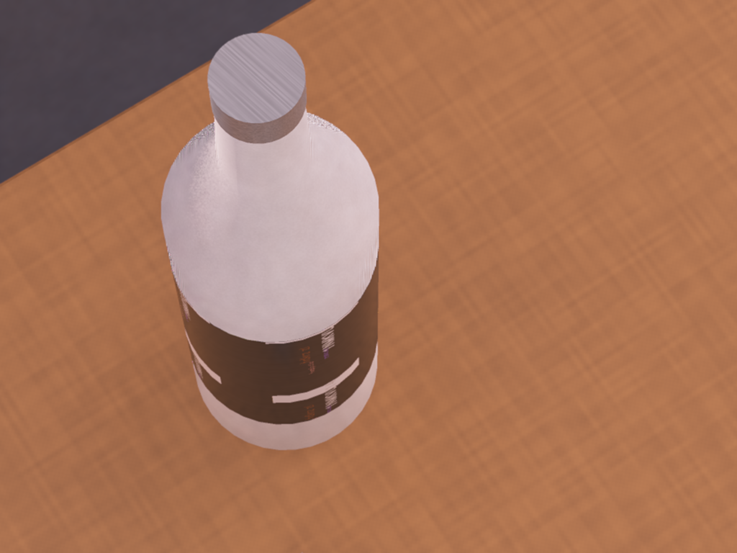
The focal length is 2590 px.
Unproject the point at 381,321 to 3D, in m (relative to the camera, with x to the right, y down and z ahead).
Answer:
(0.006, 0.019, 1.085)

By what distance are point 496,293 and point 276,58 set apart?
0.313m

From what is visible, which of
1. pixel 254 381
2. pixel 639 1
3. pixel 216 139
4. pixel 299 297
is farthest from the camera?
pixel 639 1

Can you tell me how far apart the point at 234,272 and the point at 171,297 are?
213 mm

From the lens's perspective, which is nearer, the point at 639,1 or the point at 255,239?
the point at 255,239

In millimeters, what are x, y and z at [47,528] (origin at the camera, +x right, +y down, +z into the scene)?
(-131, 103, 1056)

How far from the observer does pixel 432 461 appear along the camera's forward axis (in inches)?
41.94

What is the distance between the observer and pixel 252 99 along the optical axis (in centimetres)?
79.1

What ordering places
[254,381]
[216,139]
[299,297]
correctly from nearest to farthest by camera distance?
[216,139] → [299,297] → [254,381]

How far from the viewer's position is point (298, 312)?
897mm

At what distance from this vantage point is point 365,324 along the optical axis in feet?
3.178

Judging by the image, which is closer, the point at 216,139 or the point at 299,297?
the point at 216,139

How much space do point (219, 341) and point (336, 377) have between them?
0.066 meters

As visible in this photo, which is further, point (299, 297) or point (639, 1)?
point (639, 1)

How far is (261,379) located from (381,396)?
11.4 cm

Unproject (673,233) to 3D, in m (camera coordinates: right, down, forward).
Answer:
(0.129, -0.018, 1.097)

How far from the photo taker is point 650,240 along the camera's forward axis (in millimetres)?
1096

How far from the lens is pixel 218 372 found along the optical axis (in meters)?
0.988

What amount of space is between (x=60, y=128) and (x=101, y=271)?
0.739 m

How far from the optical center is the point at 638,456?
106.6 cm

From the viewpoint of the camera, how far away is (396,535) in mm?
1055

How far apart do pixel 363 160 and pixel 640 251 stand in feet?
0.740

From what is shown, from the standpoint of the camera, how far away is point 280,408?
1007mm
